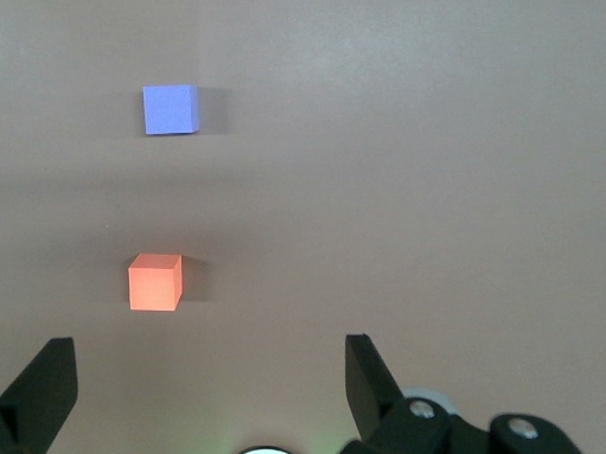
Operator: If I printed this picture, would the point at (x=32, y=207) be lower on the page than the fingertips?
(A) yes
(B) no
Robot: B
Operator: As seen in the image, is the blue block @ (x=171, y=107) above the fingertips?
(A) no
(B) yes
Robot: B
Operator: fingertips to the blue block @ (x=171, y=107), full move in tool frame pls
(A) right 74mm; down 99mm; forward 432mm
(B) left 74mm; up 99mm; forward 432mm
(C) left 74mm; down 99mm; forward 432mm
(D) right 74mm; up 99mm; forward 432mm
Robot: B
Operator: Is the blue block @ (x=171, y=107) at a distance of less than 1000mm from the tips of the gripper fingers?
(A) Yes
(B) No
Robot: A
